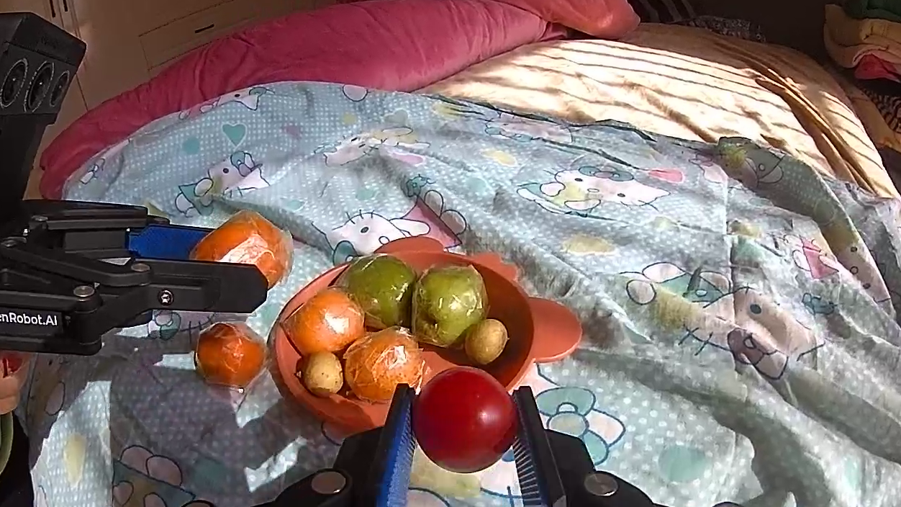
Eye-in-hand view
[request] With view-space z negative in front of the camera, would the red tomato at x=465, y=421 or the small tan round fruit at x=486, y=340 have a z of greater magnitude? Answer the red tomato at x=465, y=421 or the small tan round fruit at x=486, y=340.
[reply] the small tan round fruit
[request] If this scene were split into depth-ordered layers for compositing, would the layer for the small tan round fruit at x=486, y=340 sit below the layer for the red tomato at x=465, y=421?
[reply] yes
